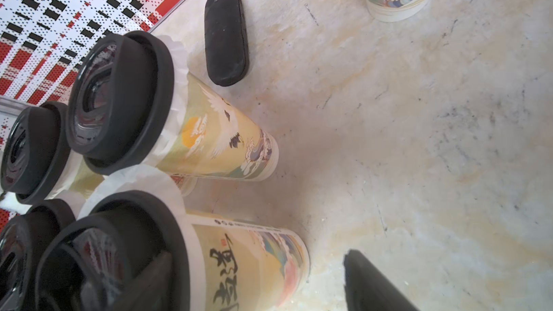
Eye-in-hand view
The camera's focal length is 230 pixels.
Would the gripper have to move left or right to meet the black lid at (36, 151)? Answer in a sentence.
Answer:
The black lid at (36, 151) is positioned to the gripper's left.
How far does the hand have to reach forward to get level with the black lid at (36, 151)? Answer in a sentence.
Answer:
For the fingertips to be even with the black lid at (36, 151), the arm must advance 3.6 inches.
